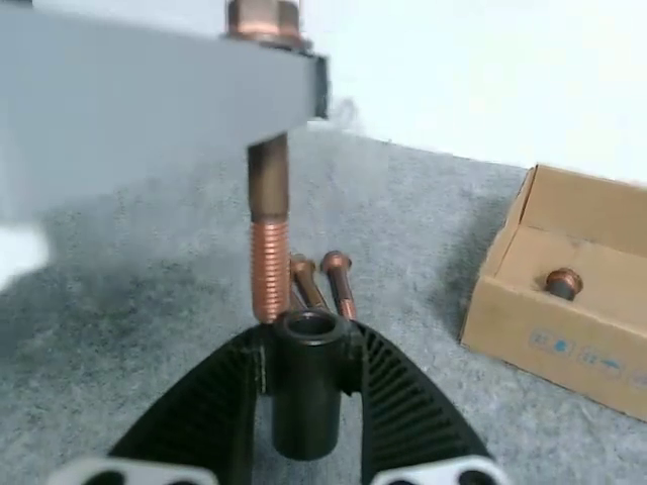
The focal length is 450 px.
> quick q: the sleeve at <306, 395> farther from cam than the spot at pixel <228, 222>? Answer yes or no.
No.
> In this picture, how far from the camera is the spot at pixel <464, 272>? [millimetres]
The spot at pixel <464, 272> sits about 315 millimetres away.
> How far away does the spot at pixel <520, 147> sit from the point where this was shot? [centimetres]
The camera is 44.4 centimetres from the spot at pixel <520, 147>.
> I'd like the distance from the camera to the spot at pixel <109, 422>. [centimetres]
Roughly 21.7 centimetres from the viewpoint.
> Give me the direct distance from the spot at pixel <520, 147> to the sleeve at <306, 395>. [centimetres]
It comes to 40.3 centimetres.
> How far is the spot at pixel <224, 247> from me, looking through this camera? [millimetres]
I'd estimate 334 millimetres.
